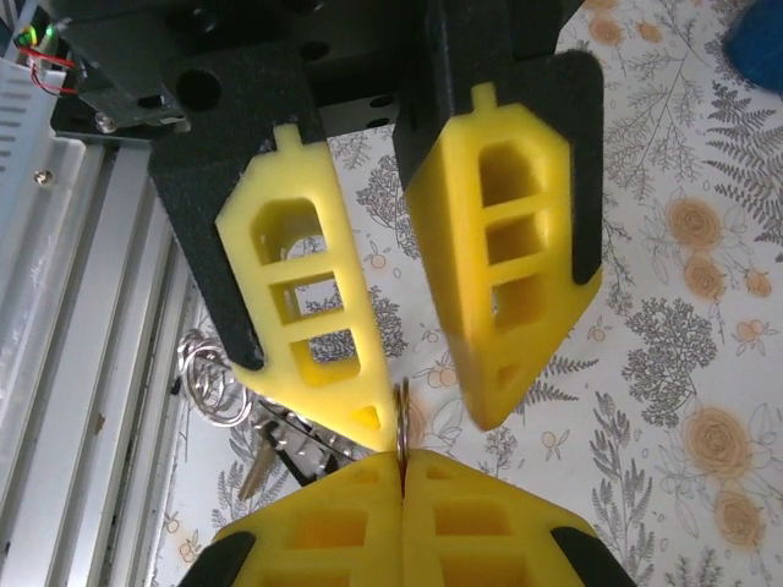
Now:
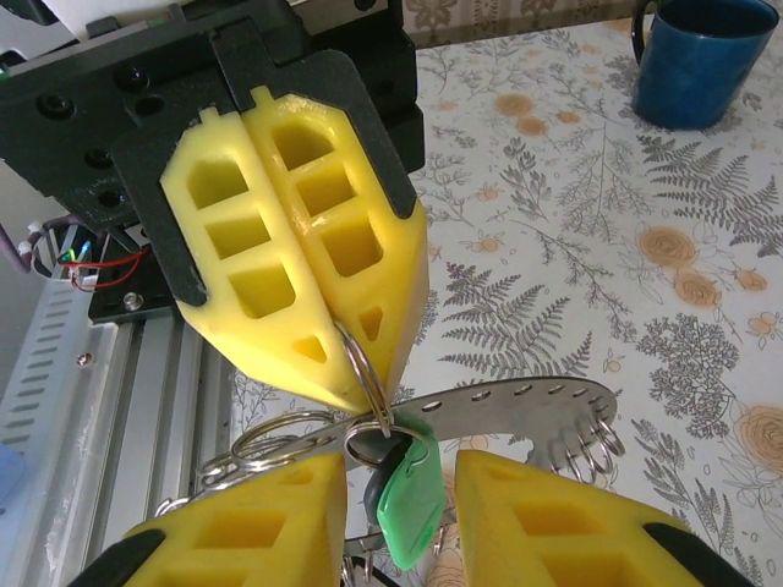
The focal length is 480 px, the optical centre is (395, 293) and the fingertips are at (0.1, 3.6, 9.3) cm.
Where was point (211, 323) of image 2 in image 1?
[265, 388]
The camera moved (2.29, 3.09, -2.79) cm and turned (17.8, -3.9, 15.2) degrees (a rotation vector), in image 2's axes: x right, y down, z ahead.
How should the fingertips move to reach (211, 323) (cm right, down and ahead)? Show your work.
Same point in image 1: (265, 388)
Lens distortion: small
With the camera's turn undone = (265, 388) rotated by (-17.8, 3.9, -15.2) degrees = (339, 586)
Shift in y = 586 - 323 = 263 px
Pixels from centre = 586 - 293 = 293 px
Depth = (focal length · move down - pixels from centre · move ahead) / shift = (480 · 3.09 - 293 · (-2.79)) / 263 = (1483.2 - (-817.47)) / 263 = 2300.67 / 263 = 8.7 cm
Right of the camera = (x - centre x) · depth / focal length = (211 - 395) · 8.7 / 480 = -3.3 cm
Down from the camera = (y - centre y) · depth / focal length = (323 - 293) · 8.7 / 480 = 0.5 cm
Offset = (right, down, depth) - fingertips = (-3.3, 0.5, 8.7) - (0.1, 3.6, 9.3) = (-3.4, -3.1, -0.6) cm
Would closing now pinch that exact spot? no
